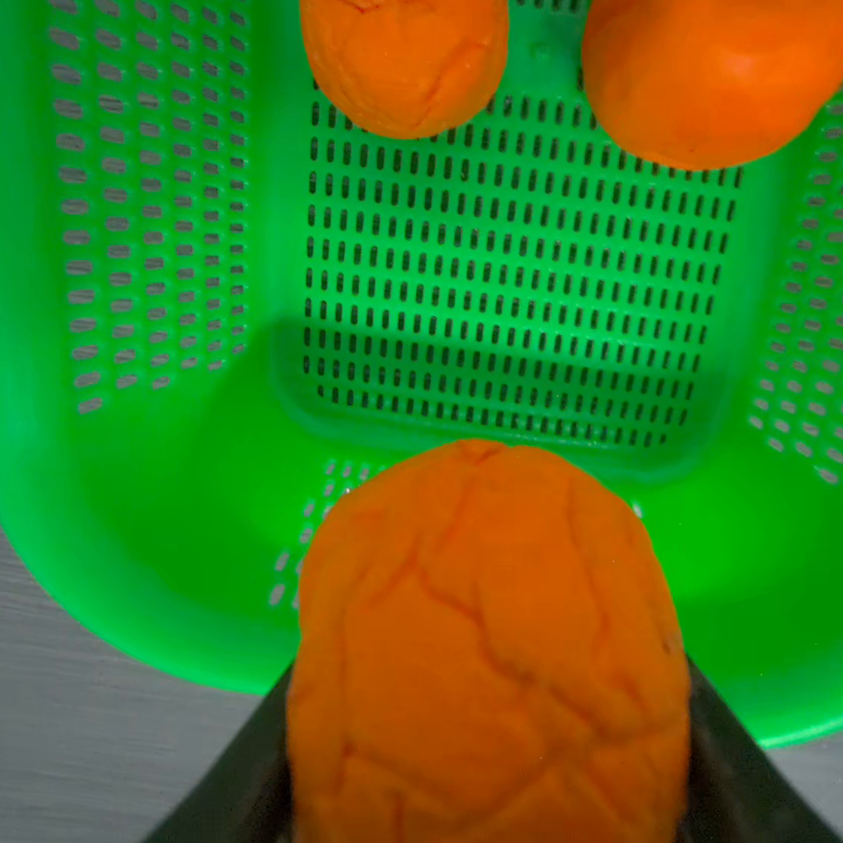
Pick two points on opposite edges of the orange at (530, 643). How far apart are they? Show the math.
True size ≈ 5.0 cm
Endpoints: (301, 643), (681, 643)
Apparent size = 681 - 301 = 380 px
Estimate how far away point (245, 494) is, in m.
0.181
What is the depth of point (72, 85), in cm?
12.5
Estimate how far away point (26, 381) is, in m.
0.127
